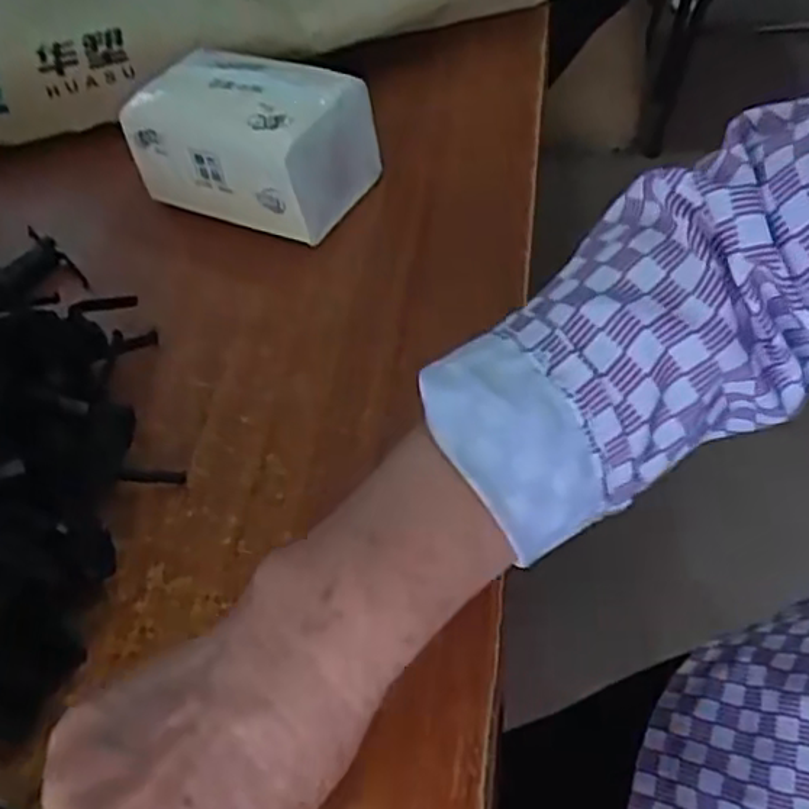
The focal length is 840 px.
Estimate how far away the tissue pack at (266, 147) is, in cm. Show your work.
Endpoints: (121, 107), (379, 178)
True size ≈ 17.0 cm
Apparent size = √((379 − 121)² + (178 − 107)²) = 268 px
Depth = focal length × true size ÷ apparent size = 840 × 17.0 ÷ 268 = 53.3 cm
